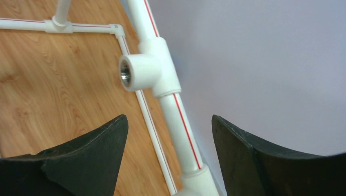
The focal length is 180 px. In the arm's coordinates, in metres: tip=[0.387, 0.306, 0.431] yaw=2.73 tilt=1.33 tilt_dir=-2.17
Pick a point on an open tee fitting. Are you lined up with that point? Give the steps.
Open tee fitting: at (149, 71)
Spot straight below the gripper: (71, 151)
Error right in the image ≈ -0.010 m (measured parallel to the ground, though from here the point appears right of the landing spot)
Error up in the image ≈ 0.049 m
Image right, in the arm's axes = (cos(yaw), sin(yaw)) = (cos(2.73), sin(2.73)) = (-0.916, 0.400)
Image up, in the arm's axes = (-sin(yaw), cos(yaw)) = (-0.400, -0.916)
Move = error right × image right + error up × image up = -0.010 × (-0.916, 0.400) + 0.049 × (-0.400, -0.916) = (-0.010, -0.049) m
Goal = tip + move = (0.387, 0.306) + (-0.010, -0.049) = (0.377, 0.257) m
Length of the move = √((-0.010)² + (-0.049)²) = 0.050 m
Lined up (within 0.02 m)? 0.050 ≥ 0.02, so no
